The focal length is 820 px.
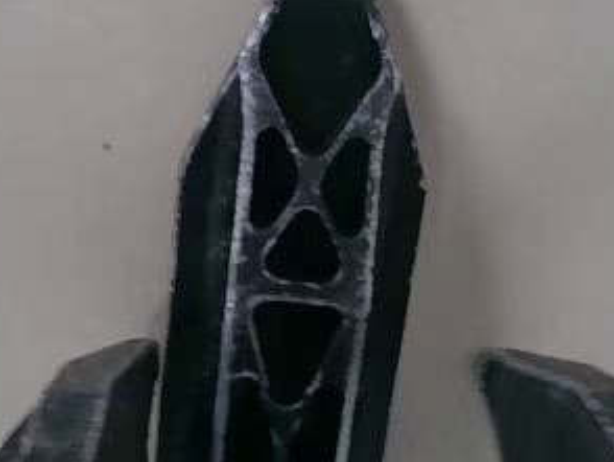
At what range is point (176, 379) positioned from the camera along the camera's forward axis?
3.53 inches

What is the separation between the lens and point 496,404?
10.0 cm

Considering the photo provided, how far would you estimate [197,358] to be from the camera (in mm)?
88

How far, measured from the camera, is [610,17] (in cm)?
9.5

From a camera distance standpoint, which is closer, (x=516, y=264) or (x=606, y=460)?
(x=606, y=460)

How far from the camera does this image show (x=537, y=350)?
104 mm

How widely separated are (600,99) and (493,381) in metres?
0.036

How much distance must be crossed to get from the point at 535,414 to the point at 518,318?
0.017 m

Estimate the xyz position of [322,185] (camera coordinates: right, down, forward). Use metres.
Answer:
(0.002, -0.005, 0.090)

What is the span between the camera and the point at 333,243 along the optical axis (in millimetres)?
91

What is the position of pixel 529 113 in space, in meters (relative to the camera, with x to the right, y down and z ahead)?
(0.026, -0.014, 0.098)

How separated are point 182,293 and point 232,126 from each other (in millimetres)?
19

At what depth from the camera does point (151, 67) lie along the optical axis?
97 millimetres

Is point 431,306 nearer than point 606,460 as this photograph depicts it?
No

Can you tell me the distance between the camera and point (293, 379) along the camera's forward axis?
0.285ft

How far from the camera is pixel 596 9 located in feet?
0.312

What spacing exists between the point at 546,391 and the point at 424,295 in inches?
0.84

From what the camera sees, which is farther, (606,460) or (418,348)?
(418,348)

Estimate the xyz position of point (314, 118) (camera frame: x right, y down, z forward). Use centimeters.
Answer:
(0.1, -1.2, 9.0)

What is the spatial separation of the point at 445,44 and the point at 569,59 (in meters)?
0.014

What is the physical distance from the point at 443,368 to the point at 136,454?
40 millimetres
